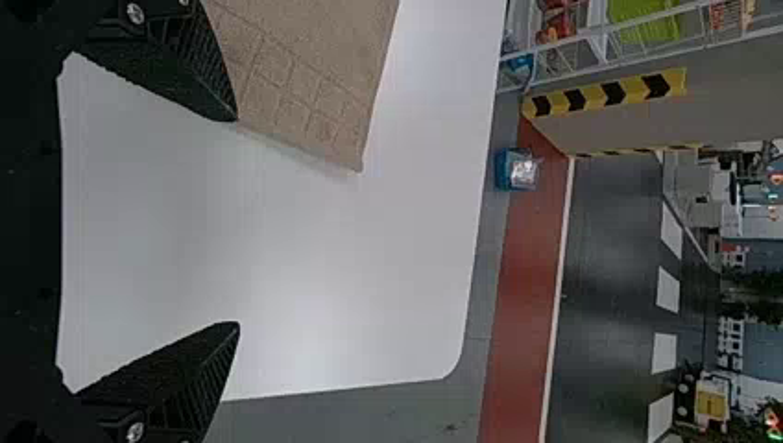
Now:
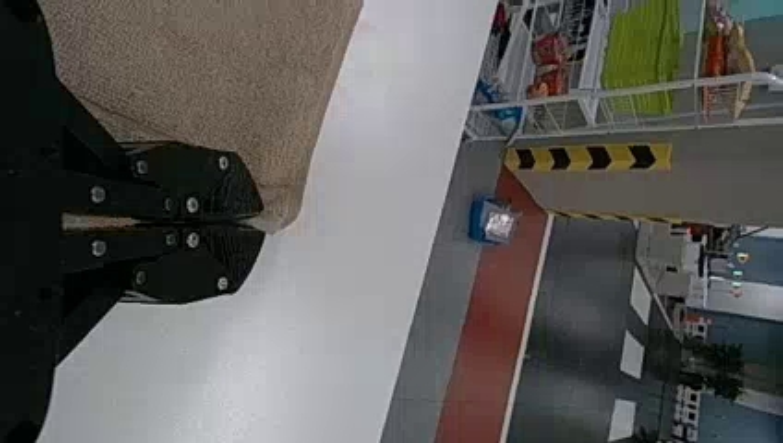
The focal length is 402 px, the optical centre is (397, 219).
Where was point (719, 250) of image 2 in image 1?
[751, 175]
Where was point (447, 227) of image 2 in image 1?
hidden
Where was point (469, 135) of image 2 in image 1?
hidden
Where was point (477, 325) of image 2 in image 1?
[513, 270]
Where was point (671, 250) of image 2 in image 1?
[698, 179]
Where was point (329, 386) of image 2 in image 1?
[434, 257]
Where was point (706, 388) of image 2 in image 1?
[749, 317]
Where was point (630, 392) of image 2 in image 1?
[669, 326]
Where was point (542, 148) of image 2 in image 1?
[556, 92]
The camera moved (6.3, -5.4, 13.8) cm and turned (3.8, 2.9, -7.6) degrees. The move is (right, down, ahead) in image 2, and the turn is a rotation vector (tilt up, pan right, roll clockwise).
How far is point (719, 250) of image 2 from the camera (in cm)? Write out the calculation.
Match in image 1: (751, 175)
Lens distortion: small
Corrected for the turn = (751, 175) rotated by (-3.8, -2.9, 7.6) degrees = (717, 247)
Disparity in y = 247 − 250 = -3 px, too small to triangulate
Estimated depth ≈ 829.0 cm
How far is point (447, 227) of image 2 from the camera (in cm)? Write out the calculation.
Match in image 1: hidden, so can't triangulate
Estimated depth ≈ 188.8 cm
